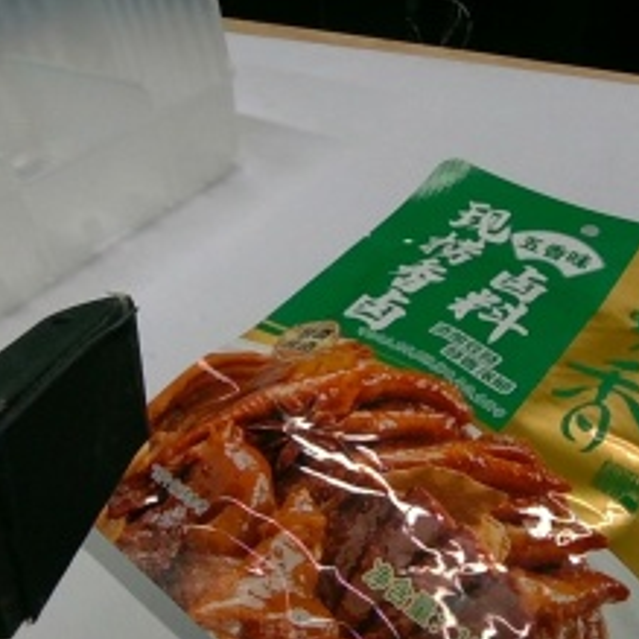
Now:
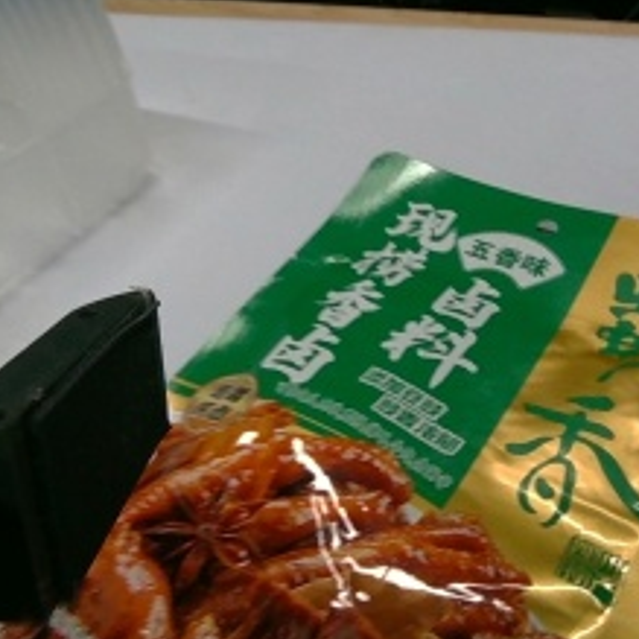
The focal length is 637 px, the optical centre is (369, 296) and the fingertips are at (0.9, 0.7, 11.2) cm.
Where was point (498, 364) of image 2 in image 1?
[545, 331]
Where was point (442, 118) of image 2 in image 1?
[494, 138]
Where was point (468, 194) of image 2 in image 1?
[522, 199]
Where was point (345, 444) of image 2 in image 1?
[417, 376]
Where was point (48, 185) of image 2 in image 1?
[155, 158]
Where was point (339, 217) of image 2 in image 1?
[408, 208]
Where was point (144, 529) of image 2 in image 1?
[246, 426]
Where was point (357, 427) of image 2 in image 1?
[427, 365]
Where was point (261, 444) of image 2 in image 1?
[345, 371]
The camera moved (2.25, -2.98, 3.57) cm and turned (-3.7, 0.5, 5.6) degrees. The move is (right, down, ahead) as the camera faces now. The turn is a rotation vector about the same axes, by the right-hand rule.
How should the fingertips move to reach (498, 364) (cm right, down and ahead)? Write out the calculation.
In image 1: (545, 331)
Lens distortion: small
Without the rotation = (545, 331) rotated by (3.7, -0.5, -5.6) degrees = (539, 273)
Disparity in y = 273 - 364 = -91 px
Pixels from centre = 273 - 296 = -23 px
Depth = (focal length * move down - pixels from centre * move ahead) / disparity = (637 * (-2.98) - (-23) * 3.57) / (-91) = (-1898.26 - (-82.11)) / (-91) = -1816.15 / (-91) = 20.0 cm
Right of the camera = (x - centre x) * depth / focal length = (498 - 369) * 20.0 / 637 = 4.1 cm
Down from the camera = (y - centre y) * depth / focal length = (364 - 296) * 20.0 / 637 = 2.1 cm
Offset = (right, down, depth) - fingertips = (4.1, 2.1, 20.0) - (0.9, 0.7, 11.2) = (3.2, 1.4, 8.8) cm
Between the fingers? no
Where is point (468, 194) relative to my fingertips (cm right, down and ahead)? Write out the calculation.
In image 1: (522, 199)
Lens distortion: small
Without the rotation = (522, 199) rotated by (3.7, -0.5, -5.6) degrees = (506, 142)
Disparity in y = 142 - 194 = -52 px
Pixels from centre = 142 - 296 = -154 px
Depth = (focal length * move down - pixels from centre * move ahead) / disparity = (637 * (-2.98) - (-154) * 3.57) / (-52) = (-1898.26 - (-549.78)) / (-52) = -1348.48 / (-52) = 25.9 cm
Right of the camera = (x - centre x) * depth / focal length = (468 - 369) * 25.9 / 637 = 4.0 cm
Down from the camera = (y - centre y) * depth / focal length = (194 - 296) * 25.9 / 637 = -4.1 cm
Offset = (right, down, depth) - fingertips = (4.0, -4.1, 25.9) - (0.9, 0.7, 11.2) = (3.1, -4.8, 14.7) cm
Between the fingers? no
